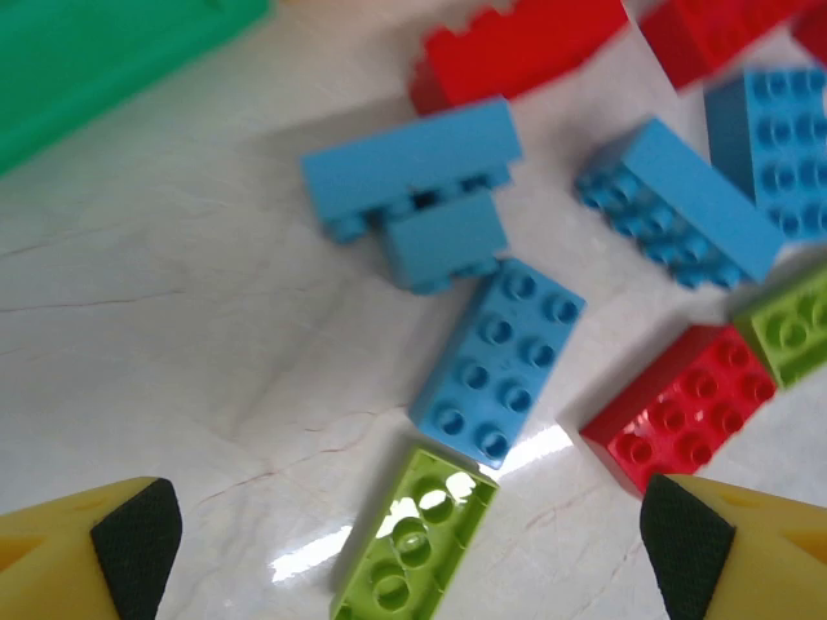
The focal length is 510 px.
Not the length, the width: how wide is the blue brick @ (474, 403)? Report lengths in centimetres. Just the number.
3.3
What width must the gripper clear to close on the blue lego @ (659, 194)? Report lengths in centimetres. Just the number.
3.5
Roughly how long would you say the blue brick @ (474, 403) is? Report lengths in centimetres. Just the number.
6.2
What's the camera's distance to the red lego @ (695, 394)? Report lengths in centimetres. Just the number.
17.3
